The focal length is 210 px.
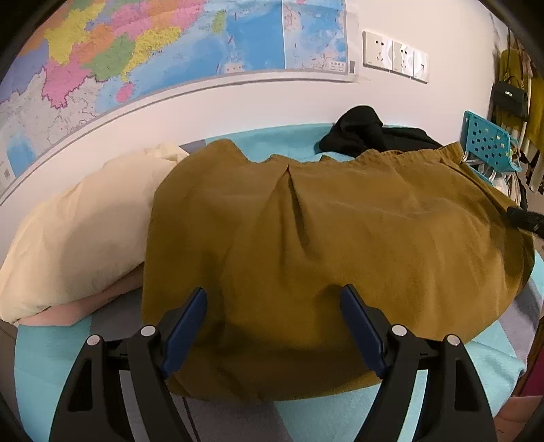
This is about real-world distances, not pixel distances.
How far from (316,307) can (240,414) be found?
0.096m

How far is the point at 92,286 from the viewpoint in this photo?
135 millimetres

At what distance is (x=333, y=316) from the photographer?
4.47 inches

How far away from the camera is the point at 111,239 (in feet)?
0.465

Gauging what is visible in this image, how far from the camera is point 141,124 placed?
27.0 centimetres

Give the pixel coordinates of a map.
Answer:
[136, 51]

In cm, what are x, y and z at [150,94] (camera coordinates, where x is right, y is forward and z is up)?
(-18.7, 24.0, 22.1)

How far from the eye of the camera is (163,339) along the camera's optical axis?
68mm

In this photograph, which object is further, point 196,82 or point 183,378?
point 196,82

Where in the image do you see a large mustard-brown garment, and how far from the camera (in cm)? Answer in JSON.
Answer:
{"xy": [323, 238], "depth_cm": 14.3}

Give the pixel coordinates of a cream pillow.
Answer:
(85, 231)

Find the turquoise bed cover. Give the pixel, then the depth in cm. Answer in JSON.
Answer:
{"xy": [289, 139], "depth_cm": 36.2}

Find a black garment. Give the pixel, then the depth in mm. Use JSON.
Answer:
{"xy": [371, 133], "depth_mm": 309}

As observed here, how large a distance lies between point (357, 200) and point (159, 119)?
0.325 metres

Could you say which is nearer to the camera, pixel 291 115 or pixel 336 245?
pixel 336 245

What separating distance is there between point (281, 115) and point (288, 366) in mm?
388

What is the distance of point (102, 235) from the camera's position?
0.138m

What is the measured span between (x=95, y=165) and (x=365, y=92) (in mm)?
572

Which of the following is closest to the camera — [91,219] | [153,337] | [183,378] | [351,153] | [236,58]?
[153,337]

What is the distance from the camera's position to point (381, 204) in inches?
7.07

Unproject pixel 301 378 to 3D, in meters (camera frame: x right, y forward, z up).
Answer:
(0.019, 0.101, -0.085)

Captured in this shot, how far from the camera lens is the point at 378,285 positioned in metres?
0.120
